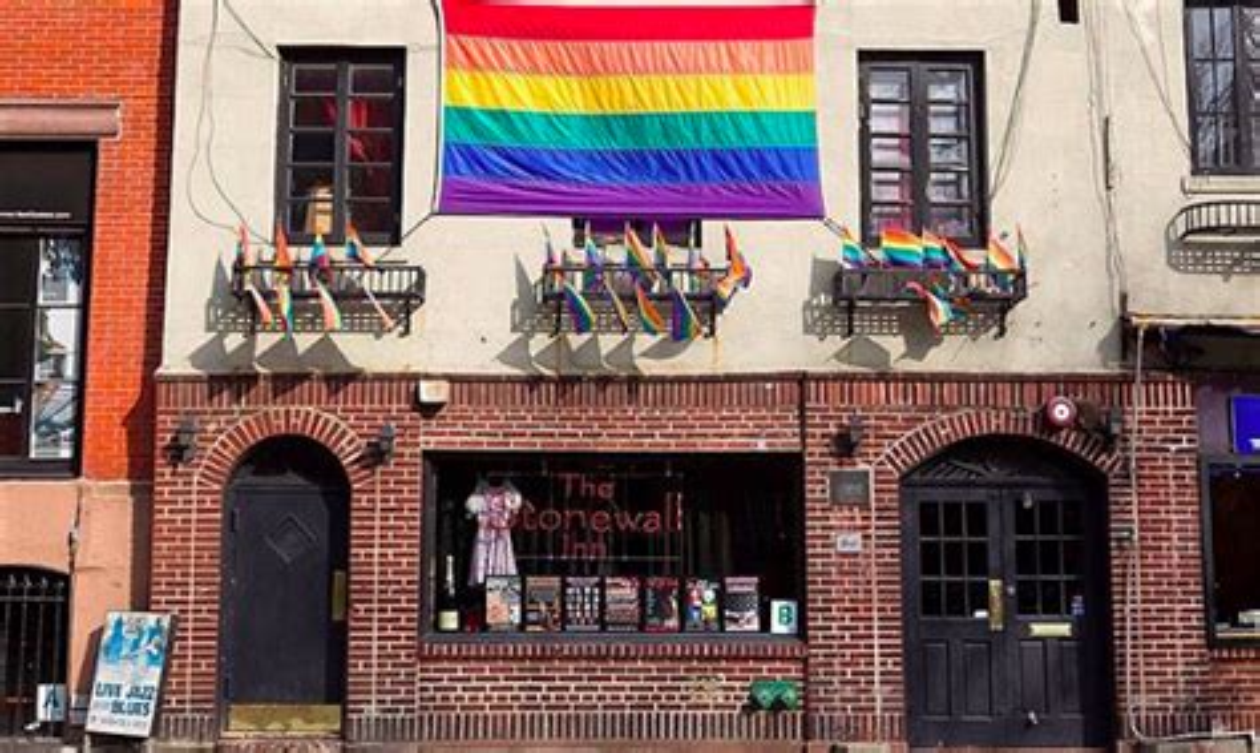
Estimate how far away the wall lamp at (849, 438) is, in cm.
1130.5
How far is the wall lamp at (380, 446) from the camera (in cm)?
1125.0
